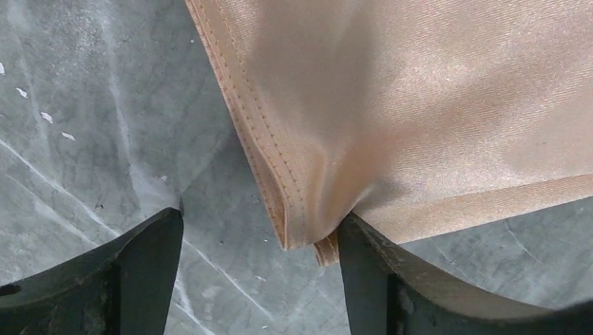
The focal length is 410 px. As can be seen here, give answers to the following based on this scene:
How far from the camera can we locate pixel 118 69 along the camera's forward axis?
4.96 inches

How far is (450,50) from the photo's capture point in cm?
12.0

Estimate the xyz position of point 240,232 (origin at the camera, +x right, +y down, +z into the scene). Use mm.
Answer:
(-22, 25, 158)

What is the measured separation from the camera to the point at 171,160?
0.466 ft

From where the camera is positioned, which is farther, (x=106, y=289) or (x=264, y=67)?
(x=264, y=67)

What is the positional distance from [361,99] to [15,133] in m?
0.119

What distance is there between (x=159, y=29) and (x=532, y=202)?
135mm

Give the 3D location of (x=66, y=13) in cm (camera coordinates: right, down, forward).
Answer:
(-6.9, -4.6, 11.8)

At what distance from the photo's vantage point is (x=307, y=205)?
13.4 centimetres

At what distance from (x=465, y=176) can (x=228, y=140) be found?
7.8 centimetres

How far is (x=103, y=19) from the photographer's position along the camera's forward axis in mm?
119

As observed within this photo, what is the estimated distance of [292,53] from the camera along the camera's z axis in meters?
0.120

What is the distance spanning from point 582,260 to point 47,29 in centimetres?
20.6

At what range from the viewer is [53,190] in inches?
5.84

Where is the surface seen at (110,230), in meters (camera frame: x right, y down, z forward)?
(-0.073, 0.025, 0.157)

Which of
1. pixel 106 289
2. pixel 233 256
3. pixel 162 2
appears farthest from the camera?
pixel 233 256

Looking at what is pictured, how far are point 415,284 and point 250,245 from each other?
0.292ft

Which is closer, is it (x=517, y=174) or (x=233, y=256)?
(x=517, y=174)

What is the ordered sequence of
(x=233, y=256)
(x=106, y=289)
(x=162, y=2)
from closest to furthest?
(x=106, y=289) → (x=162, y=2) → (x=233, y=256)

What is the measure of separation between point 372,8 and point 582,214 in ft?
0.358

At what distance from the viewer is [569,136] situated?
0.426ft

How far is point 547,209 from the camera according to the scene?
0.151 metres
